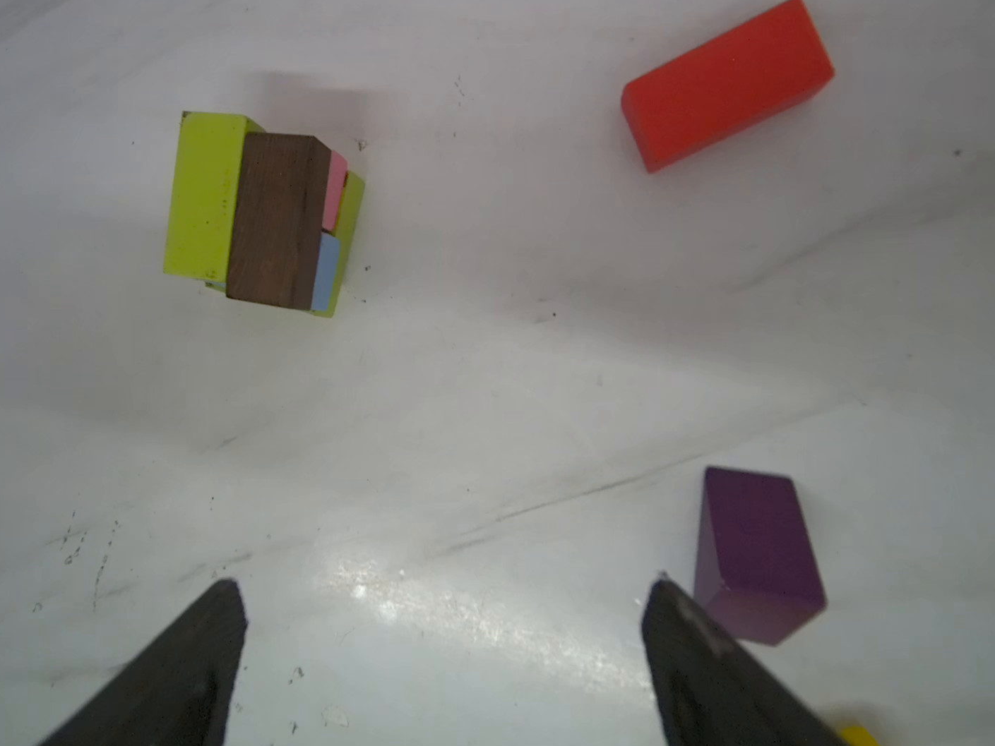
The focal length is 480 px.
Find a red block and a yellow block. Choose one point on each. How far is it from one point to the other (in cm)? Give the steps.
Red block: at (741, 78), depth ≈ 16.6 cm
Yellow block: at (210, 131), depth ≈ 18.2 cm
Difference in the image plane ≈ 19.4 cm
Depth difference = 18.2 - 16.6 = 1.6 cm
Straight-line distance = sqrt(difference in the image plane^2 + depth difference^2) = sqrt(19.4^2 + 1.6^2) = 19.5 cm
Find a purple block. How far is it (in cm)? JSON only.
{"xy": [755, 586], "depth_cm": 15.0}
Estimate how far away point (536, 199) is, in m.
0.197
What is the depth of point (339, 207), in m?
0.202
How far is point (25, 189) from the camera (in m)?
0.269
